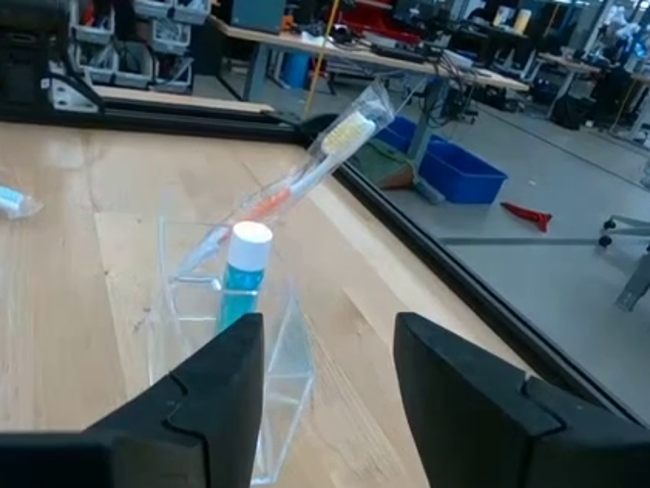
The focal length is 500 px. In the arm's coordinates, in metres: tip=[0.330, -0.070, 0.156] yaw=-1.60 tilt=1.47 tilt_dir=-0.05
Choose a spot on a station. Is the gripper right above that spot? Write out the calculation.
Station: pixel (287, 359)
Going straight down, the gripper lands: below the picture
Gap right in the picture ≈ 0.024 m
Gap up in the picture ≈ 0.178 m
Picture right, in the arm's axes = (cos(yaw), sin(yaw)) = (cos(-1.60), sin(-1.60)) = (-0.029, -1.000)
Picture up, in the arm's axes = (-sin(yaw), cos(yaw)) = (1.000, -0.029)
Move = gap right × picture right + gap up × picture up = 0.024 × (-0.029, -1.000) + 0.178 × (1.000, -0.029) = (0.177, -0.029) m
Goal = tip + move = (0.330, -0.070) + (0.177, -0.029) = (0.507, -0.099) m
Distance to move = √(0.177² + (-0.029)²) = 0.179 m
Lined up (within 0.02 m)? 0.179 ≥ 0.02, so no
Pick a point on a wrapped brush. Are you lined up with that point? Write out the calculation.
Wrapped brush: pixel (315, 161)
Going straight down, the gripper lands: below the picture
Gap right in the picture ≈ 0.015 m
Gap up in the picture ≈ 0.204 m
Picture right, in the arm's axes = (cos(yaw), sin(yaw)) = (cos(-1.60), sin(-1.60)) = (-0.029, -1.000)
Picture up, in the arm's axes = (-sin(yaw), cos(yaw)) = (1.000, -0.029)
Move = gap right × picture right + gap up × picture up = 0.015 × (-0.029, -1.000) + 0.204 × (1.000, -0.029) = (0.204, -0.021) m
Goal = tip + move = (0.330, -0.070) + (0.204, -0.021) = (0.534, -0.091) m
Distance to move = √(0.204² + (-0.021)²) = 0.205 m
Lined up (within 0.02 m)? 0.205 ≥ 0.02, so no
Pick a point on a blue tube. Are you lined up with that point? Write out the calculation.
Blue tube: pixel (244, 275)
Going straight down, the gripper lands: below the picture
Gap right in the picture ≈ -0.015 m
Gap up in the picture ≈ 0.151 m
Picture right, in the arm's axes = (cos(yaw), sin(yaw)) = (cos(-1.60), sin(-1.60)) = (-0.029, -1.000)
Picture up, in the arm's axes = (-sin(yaw), cos(yaw)) = (1.000, -0.029)
Move = gap right × picture right + gap up × picture up = -0.015 × (-0.029, -1.000) + 0.151 × (1.000, -0.029) = (0.151, 0.011) m
Goal = tip + move = (0.330, -0.070) + (0.151, 0.011) = (0.481, -0.059) m
Distance to move = √(0.151² + 0.011²) = 0.151 m
Lined up (within 0.02 m)? 0.151 ≥ 0.02, so no
